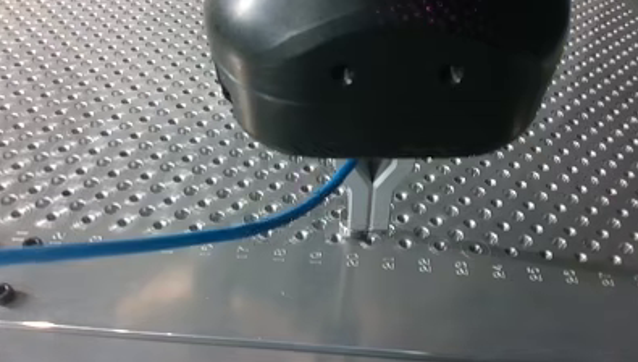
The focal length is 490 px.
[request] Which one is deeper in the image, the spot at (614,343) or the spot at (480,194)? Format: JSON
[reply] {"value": "spot at (480,194)"}
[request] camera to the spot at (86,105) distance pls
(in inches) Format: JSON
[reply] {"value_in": 14.3}
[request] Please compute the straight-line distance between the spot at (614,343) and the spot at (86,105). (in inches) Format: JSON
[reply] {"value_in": 14.3}
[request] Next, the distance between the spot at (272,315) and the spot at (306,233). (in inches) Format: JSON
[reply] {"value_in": 2.2}
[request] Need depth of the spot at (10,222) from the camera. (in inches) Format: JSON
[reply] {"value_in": 10.9}
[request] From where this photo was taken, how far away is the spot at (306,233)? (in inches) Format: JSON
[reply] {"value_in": 11.0}
